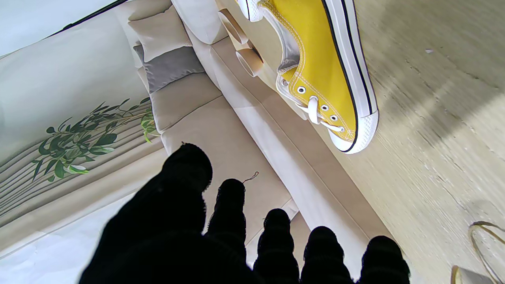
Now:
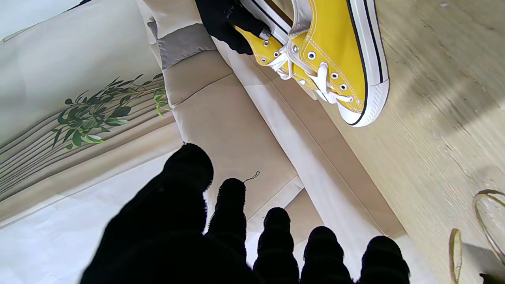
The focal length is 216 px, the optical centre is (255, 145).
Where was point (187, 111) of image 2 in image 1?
[175, 136]
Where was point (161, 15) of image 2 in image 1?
[147, 39]
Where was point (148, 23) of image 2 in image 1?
[134, 47]
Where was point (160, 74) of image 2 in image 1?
[147, 98]
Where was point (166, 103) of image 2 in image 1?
[154, 129]
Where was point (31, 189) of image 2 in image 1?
[9, 227]
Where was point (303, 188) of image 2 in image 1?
[297, 212]
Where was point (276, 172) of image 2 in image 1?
[269, 195]
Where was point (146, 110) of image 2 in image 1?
[134, 137]
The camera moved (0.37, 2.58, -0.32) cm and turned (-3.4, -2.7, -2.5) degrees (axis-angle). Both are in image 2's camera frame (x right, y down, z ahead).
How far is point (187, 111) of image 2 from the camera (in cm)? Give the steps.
In image 1: (175, 136)
Lens distortion: small
With the camera's turn undone = (175, 136) rotated by (3.4, 2.7, 2.5) degrees = (187, 120)
Disparity in y = 120 - 111 = 9 px, too small to triangulate
Depth by eye ≈ 58.5 cm
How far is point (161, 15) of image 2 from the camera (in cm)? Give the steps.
In image 1: (147, 39)
Lens distortion: small
With the camera's turn undone = (147, 39) rotated by (3.4, 2.7, 2.5) degrees = (161, 21)
Disparity in y = 21 - 15 = 6 px, too small to triangulate
Depth by eye ≈ 81.2 cm
